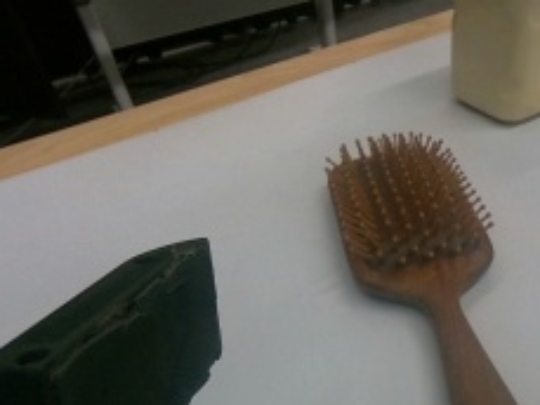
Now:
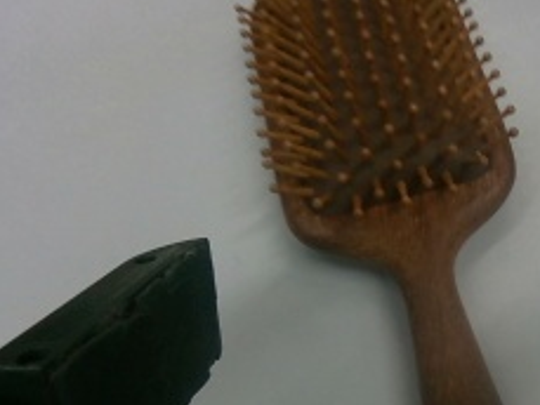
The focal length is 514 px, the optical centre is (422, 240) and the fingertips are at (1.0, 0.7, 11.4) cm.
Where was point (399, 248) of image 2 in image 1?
[425, 287]
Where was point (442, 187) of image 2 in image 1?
[451, 254]
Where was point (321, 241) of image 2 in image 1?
[375, 284]
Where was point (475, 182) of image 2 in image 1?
[470, 255]
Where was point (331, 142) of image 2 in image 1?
[381, 229]
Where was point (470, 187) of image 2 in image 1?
[467, 257]
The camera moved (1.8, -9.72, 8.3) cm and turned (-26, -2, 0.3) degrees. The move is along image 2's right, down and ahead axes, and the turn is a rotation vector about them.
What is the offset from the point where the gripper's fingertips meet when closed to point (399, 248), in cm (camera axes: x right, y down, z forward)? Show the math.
Match in image 1: (425, 287)
Lens distortion: small
Without the rotation = (425, 287) rotated by (26, 2, -0.3) degrees = (444, 45)
Parallax in y = 45 − 248 = -203 px
Pixels from centre = 45 − 240 = -195 px
Depth = (focal length × move down − pixels from centre × move ahead) / parallax = (514 × (-9.72) − (-195) × 8.3) / (-203) = (-4996.08 − (-1618.5)) / (-203) = -3377.58 / (-203) = 16.6 cm
Right of the camera = (x − centre x) × depth / focal length = (399 − 422) × 16.6 / 514 = -0.7 cm
Down from the camera = (y − centre y) × depth / focal length = (248 − 240) × 16.6 / 514 = 0.3 cm
Offset = (right, down, depth) − fingertips = (-0.7, 0.3, 16.6) − (1.0, 0.7, 11.4) = (-1.7, -0.4, 5.2) cm
If I closed now, would that point be between the fingertips? no
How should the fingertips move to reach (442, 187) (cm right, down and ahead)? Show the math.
Match in image 1: (451, 254)
Lens distortion: small
Without the rotation = (451, 254) rotated by (26, 2, -0.3) degrees = (473, 6)
Parallax in y = 6 − 187 = -181 px
Pixels from centre = 6 − 240 = -234 px
Depth = (focal length × move down − pixels from centre × move ahead) / parallax = (514 × (-9.72) − (-234) × 8.3) / (-181) = (-4996.08 − (-1942.2)) / (-181) = -3053.88 / (-181) = 16.9 cm
Right of the camera = (x − centre x) × depth / focal length = (442 − 422) × 16.9 / 514 = 0.7 cm
Down from the camera = (y − centre y) × depth / focal length = (187 − 240) × 16.9 / 514 = -1.7 cm
Offset = (right, down, depth) − fingertips = (0.7, -1.7, 16.9) − (1.0, 0.7, 11.4) = (-0.3, -2.4, 5.5) cm
If I closed now, would that point be between the fingertips? no
